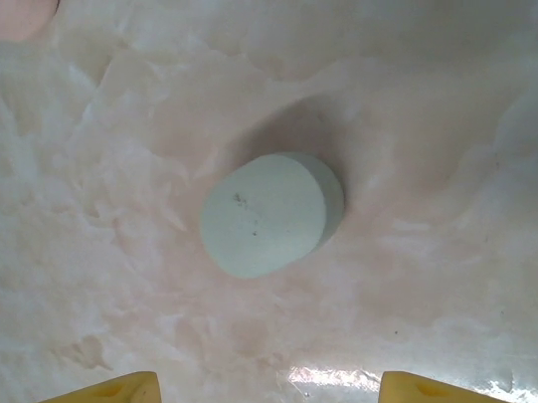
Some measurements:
The distance of the pink case located at [9, 15] from the closed mint green case located at [268, 213] is about 18 cm.
Width-wise, the closed mint green case located at [268, 213] comes in at 4 cm.
Comparing how far the closed mint green case located at [268, 213] and the pink case located at [9, 15] are from the camera, the farther is the pink case.
In the real world, the longest dimension of the closed mint green case located at [268, 213] is about 6 cm.
